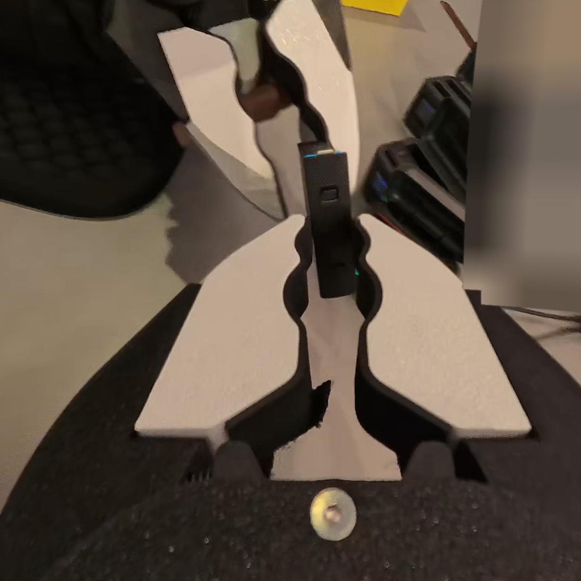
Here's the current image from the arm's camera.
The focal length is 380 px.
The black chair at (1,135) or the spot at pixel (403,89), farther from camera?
the spot at pixel (403,89)
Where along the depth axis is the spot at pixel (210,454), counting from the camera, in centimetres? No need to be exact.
7 centimetres
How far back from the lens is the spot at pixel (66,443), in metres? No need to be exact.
0.07 metres
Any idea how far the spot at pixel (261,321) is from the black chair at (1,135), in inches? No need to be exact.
10 inches
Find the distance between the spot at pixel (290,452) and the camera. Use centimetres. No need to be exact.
23 centimetres
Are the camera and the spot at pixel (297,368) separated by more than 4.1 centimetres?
yes
